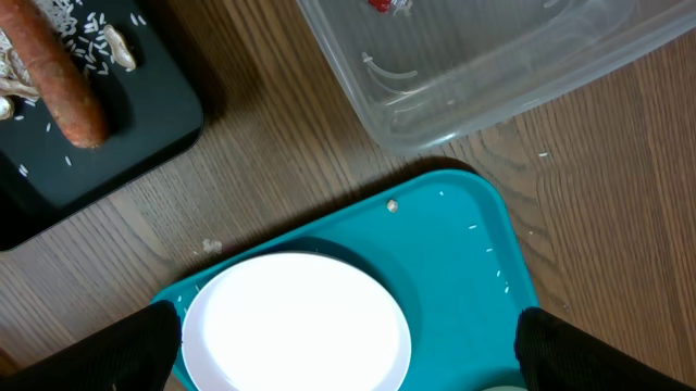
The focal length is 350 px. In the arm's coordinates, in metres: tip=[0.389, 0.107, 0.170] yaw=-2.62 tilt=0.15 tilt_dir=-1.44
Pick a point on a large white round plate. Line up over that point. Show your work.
Large white round plate: pixel (296, 326)
Spot straight below the gripper: (335, 167)
Offset right in the image ~ -0.033 m
Offset up in the image ~ -0.138 m
Image right, in the arm's axes = (cos(yaw), sin(yaw)) = (cos(-2.62), sin(-2.62)) = (-0.867, -0.498)
Image up, in the arm's axes = (-sin(yaw), cos(yaw)) = (0.498, -0.867)
Move = offset right * image right + offset up * image up = -0.033 * (-0.867, -0.498) + (-0.138) * (0.498, -0.867) = (-0.040, 0.136) m
New position = tip + move = (0.389, 0.107) + (-0.040, 0.136) = (0.349, 0.243) m
Length of the move = sqrt((-0.040)**2 + 0.136**2) = 0.142 m
Already lined up (within 0.02 m)? 0.142 >= 0.02, so no
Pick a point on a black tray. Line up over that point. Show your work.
Black tray: pixel (148, 98)
Spot straight below the gripper: (335, 167)
Offset right in the image ~ -0.127 m
Offset up in the image ~ 0.049 m
Image right, in the arm's axes = (cos(yaw), sin(yaw)) = (cos(-2.62), sin(-2.62)) = (-0.867, -0.498)
Image up, in the arm's axes = (-sin(yaw), cos(yaw)) = (0.498, -0.867)
Move = offset right * image right + offset up * image up = -0.127 * (-0.867, -0.498) + 0.049 * (0.498, -0.867) = (0.135, 0.021) m
New position = tip + move = (0.389, 0.107) + (0.135, 0.021) = (0.524, 0.128) m
Length of the move = sqrt(0.135**2 + 0.021**2) = 0.137 m
Already lined up (within 0.02 m)? 0.137 >= 0.02, so no
